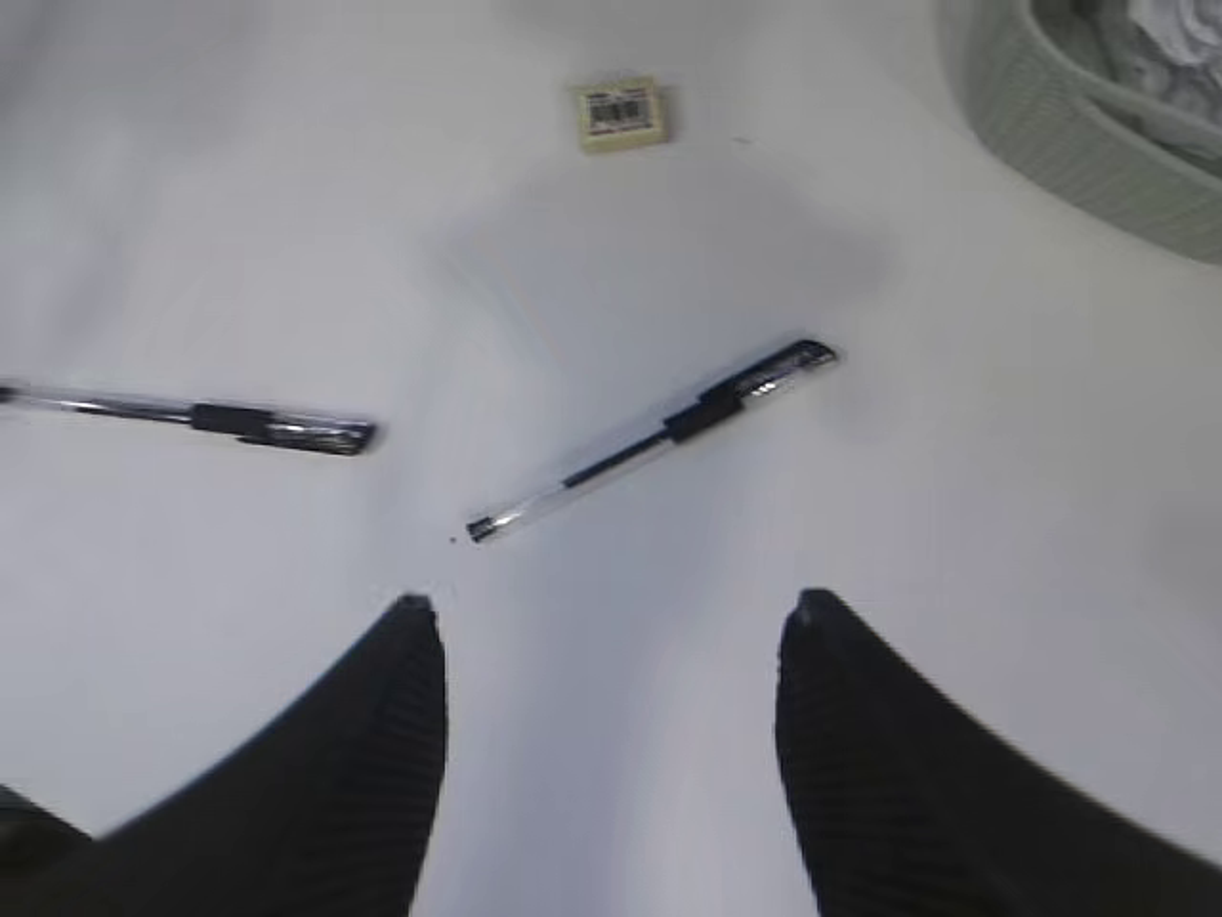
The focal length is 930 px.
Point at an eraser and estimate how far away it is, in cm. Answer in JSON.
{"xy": [625, 109], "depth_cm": 35.5}
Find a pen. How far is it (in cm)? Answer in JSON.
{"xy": [652, 442], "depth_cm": 34.8}
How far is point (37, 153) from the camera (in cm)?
37.5
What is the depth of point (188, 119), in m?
0.373
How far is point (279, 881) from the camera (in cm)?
6.5
